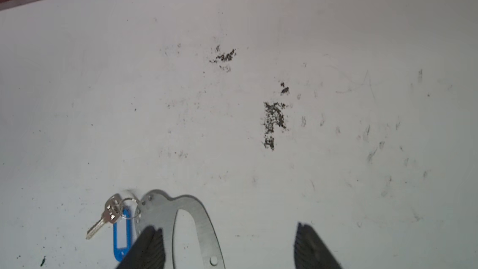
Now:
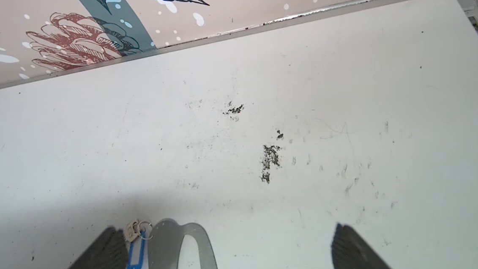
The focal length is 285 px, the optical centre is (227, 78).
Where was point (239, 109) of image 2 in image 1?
[230, 56]
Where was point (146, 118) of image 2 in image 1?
[110, 69]
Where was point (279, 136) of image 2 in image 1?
[284, 90]
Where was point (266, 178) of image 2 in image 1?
[269, 143]
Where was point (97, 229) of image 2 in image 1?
[69, 208]
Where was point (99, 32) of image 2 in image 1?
out of view
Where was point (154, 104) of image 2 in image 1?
[120, 50]
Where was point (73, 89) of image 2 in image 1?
[10, 32]
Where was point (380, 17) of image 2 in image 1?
out of view
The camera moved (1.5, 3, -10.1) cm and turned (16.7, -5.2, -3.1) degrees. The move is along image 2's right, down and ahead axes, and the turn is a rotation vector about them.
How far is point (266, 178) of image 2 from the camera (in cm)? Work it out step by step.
Same point in image 1: (269, 143)
Lens distortion: small, but non-square pixels can throw off triangulation
Depth by eye ~ 36.3 cm
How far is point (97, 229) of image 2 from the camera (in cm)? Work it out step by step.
Same point in image 1: (69, 208)
Lens distortion: small, but non-square pixels can throw off triangulation
Depth by eye ~ 39.9 cm
